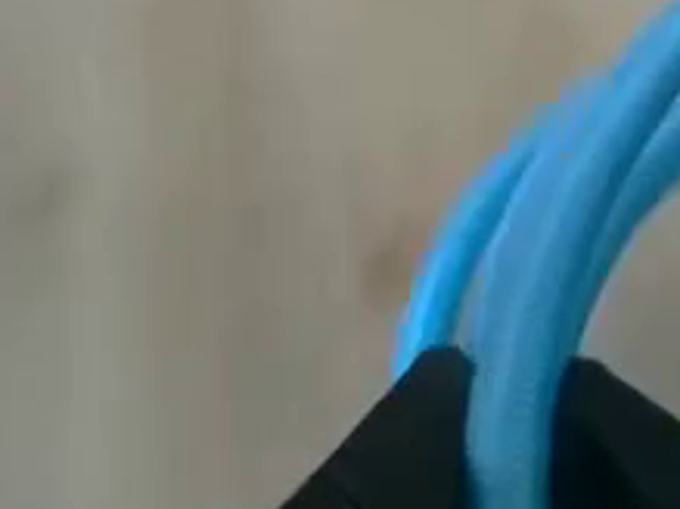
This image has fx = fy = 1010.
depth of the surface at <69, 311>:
6.8 inches
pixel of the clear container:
Not in this picture
